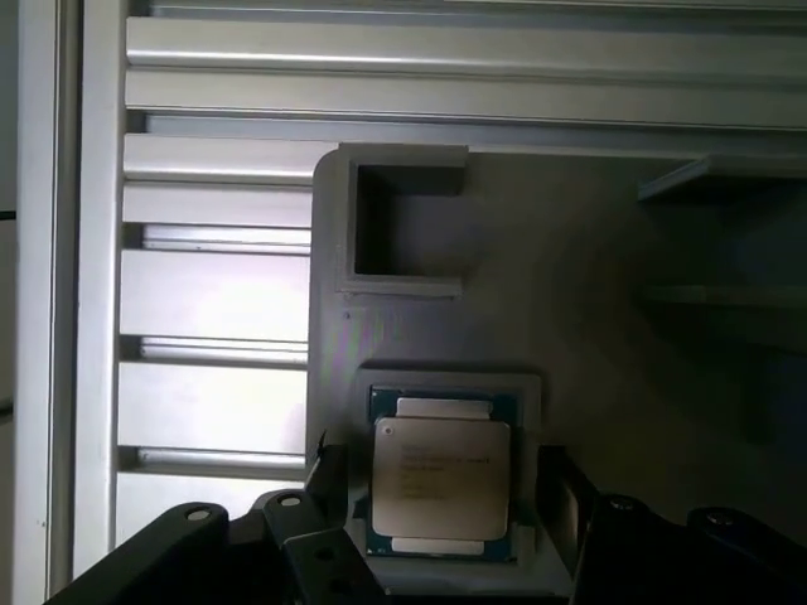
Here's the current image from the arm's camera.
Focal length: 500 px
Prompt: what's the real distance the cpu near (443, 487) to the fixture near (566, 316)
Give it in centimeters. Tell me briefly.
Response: My estimate is 6.7 centimeters.

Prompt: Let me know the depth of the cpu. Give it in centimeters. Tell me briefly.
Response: It's about 15.2 centimeters away.

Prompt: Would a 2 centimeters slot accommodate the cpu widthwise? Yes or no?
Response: No

